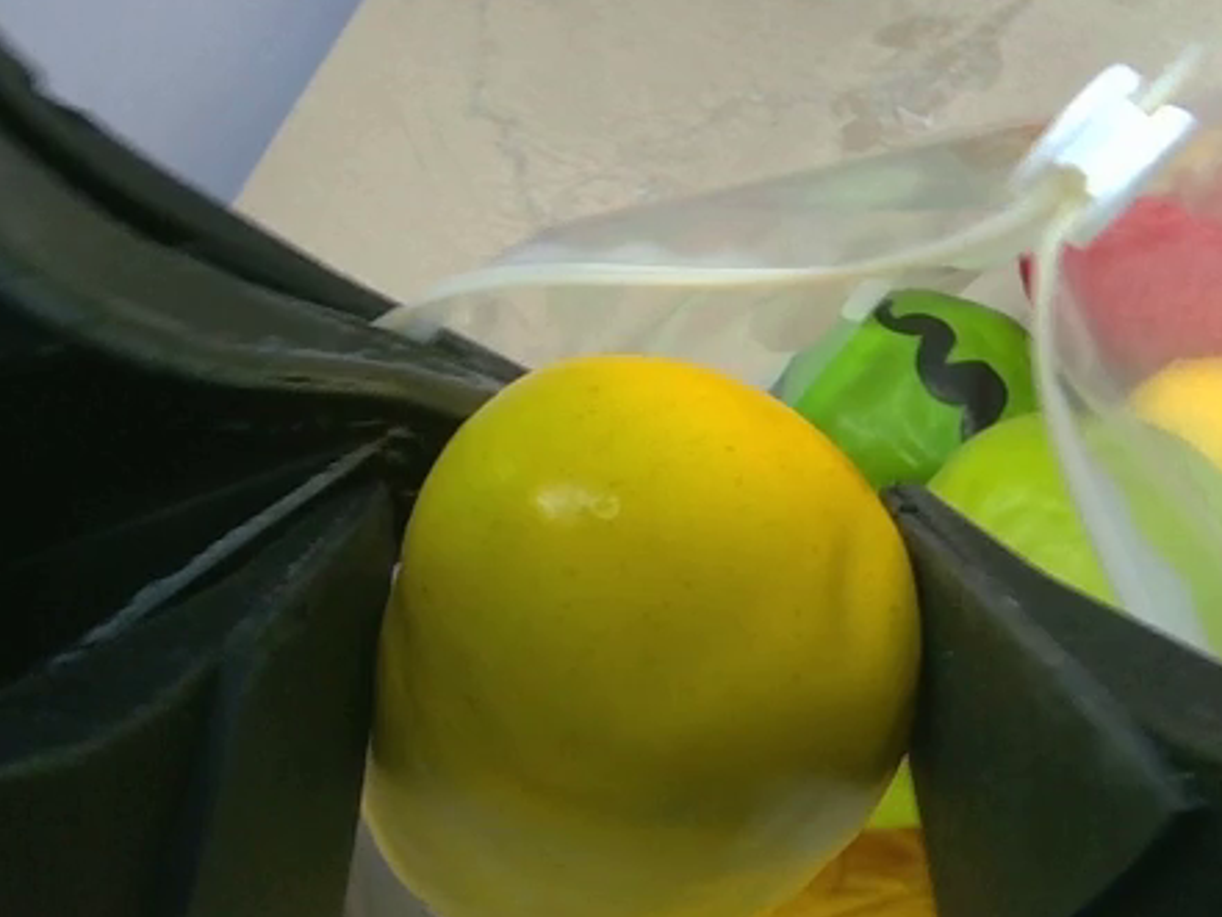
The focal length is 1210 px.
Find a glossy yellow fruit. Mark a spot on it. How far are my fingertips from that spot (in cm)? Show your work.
Where the fingertips would meet: at (639, 526), depth ≈ 14.8 cm
Glossy yellow fruit: at (652, 608), depth ≈ 11.0 cm
Forward = object depth - fingertip depth = 11.0 - 14.8 = -3.8 cm
Right of the fingertips ≈ 0.2 cm
Down from the fingertips ≈ 0.1 cm
Straight-line distance = sqrt(forward^2 + right^2 + down^2) = sqrt((-3.8)^2 + 0.2^2 + 0.1^2) = 3.8 cm
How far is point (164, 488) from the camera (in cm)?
12.8
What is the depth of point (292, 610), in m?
0.106
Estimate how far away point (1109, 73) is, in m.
0.349
